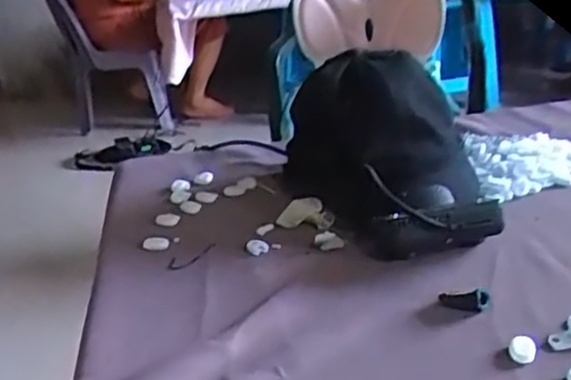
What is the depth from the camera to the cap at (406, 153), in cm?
60.4
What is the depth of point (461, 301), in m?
0.47
